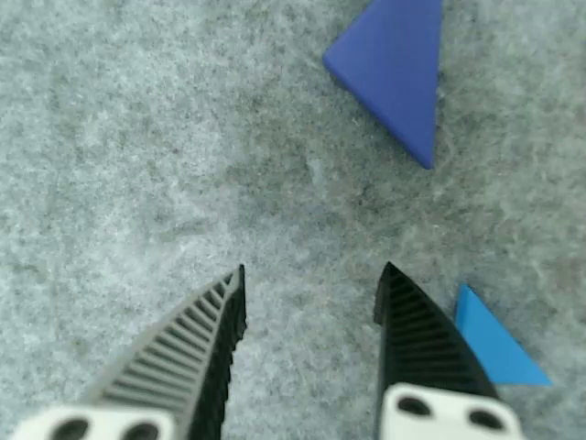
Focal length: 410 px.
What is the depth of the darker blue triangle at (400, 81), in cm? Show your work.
Real size ≈ 2.9 cm
Endpoints: (338, 78), (436, 84)
Size in pixels = sqrt((436 - 338)^2 + (84 - 78)^2) = 98 px
Distance = focal length * real size / size in pixels = 410 * 2.9 / 98 = 12.1 cm
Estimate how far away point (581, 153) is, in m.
0.14
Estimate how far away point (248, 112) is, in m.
0.13
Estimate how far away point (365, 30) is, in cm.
12.1
